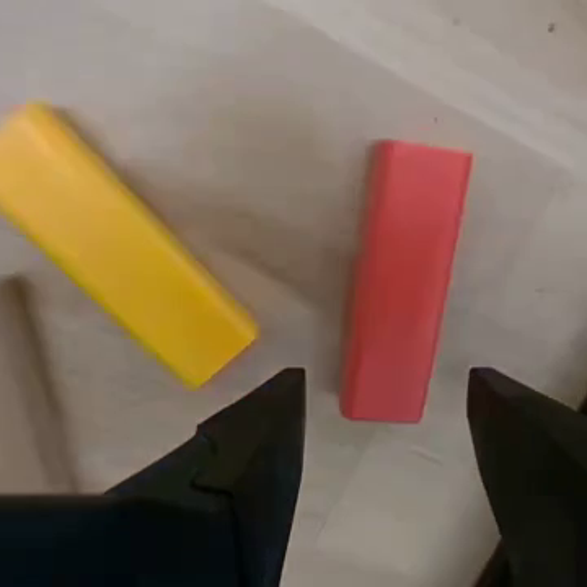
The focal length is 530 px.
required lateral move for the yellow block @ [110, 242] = left
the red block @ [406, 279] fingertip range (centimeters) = 4
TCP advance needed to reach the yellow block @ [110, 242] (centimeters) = 3
